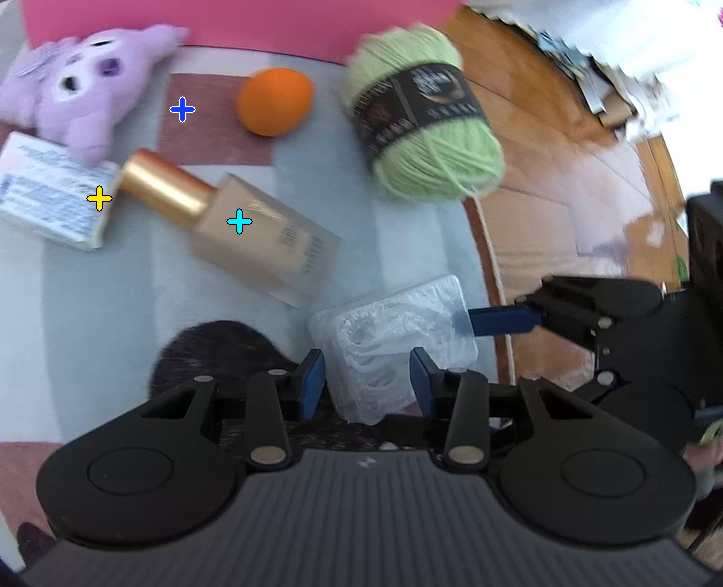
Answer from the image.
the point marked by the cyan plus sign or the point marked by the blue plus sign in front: point marked by the cyan plus sign
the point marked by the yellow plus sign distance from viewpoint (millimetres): 113
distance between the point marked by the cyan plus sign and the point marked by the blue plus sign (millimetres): 93
